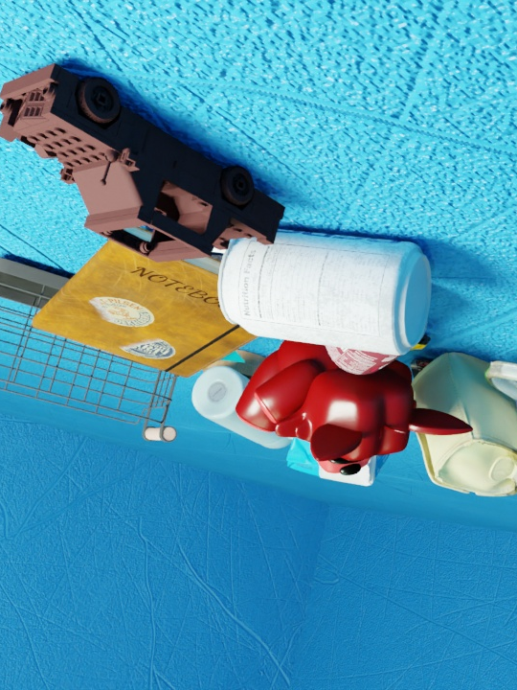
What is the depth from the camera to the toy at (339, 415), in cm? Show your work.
Edges: (236, 406), (470, 430)
Real size parallel to the image plane ≈ 21.8 cm
Size in pixels = √((470 - 236)² + (430 - 406)²) = 235 px
Focal length ≈ 880 px
Depth = focal length · real size / size in pixels = 880 · 21.8 / 235 = 81.6 cm
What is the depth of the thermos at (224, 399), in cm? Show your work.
Edges: (193, 385), (290, 441)
Real size parallel to the image plane ≈ 14.1 cm
Size in pixels = √((290 - 193)² + (441 - 385)²) = 112 px
Depth = focal length · real size / size in pixels = 880 · 14.1 / 112 = 110.8 cm
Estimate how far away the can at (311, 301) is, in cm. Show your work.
Edges: (218, 281), (430, 301)
Real size parallel to the image plane ≈ 15.0 cm
Size in pixels = √((430 - 218)² + (301 - 281)²) = 213 px
Depth = focal length · real size / size in pixels = 880 · 15.0 / 213 = 62.0 cm
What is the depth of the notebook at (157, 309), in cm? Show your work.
Edges: (68, 280), (254, 338)
Real size parallel to the image plane ≈ 17.7 cm
Size in pixels = √((254 - 68)² + (338 - 280)²) = 195 px
Depth = focal length · real size / size in pixels = 880 · 17.7 / 195 = 79.9 cm
